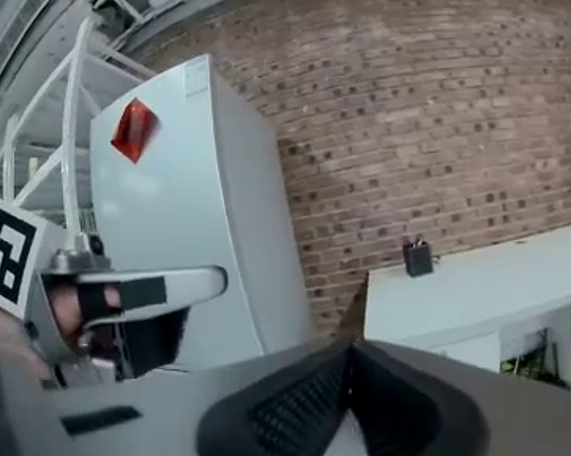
Q1. Estimate the camera's range to point (516,101). Give it in centimetres.
A1. 72.9 cm

Q2. What's the 3D distance the desk located at (526,270) to point (540,138)? Give it in centimetres.
A2. 81.6 cm

Q3. how far away is the desk located at (526,270) from the camera in this shot
Give it in centimetres.
A3. 50.0 cm

Q4. What's the camera depth reading for point (513,172)? Give it in centimetres.
A4. 78.1 cm

